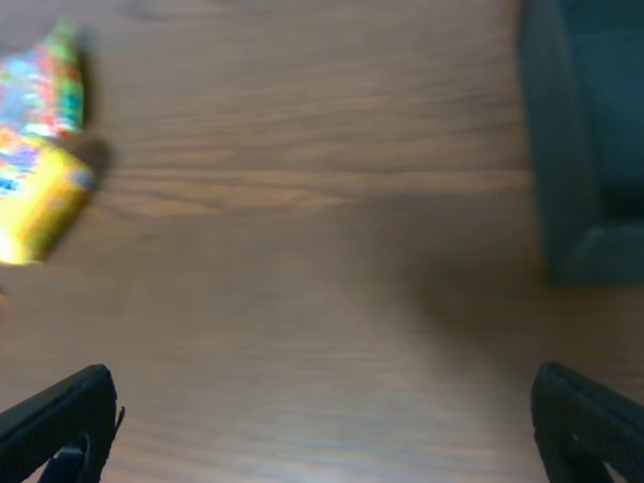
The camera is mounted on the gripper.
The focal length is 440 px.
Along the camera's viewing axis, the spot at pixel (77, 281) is 0.330 meters out.
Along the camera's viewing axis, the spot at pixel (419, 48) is 0.334 meters out.
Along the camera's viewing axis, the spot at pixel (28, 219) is 0.316 meters out.
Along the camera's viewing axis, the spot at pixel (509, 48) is 0.314 meters out.
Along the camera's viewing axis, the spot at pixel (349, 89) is 0.336 meters out.
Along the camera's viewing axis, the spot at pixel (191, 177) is 0.341 meters out.
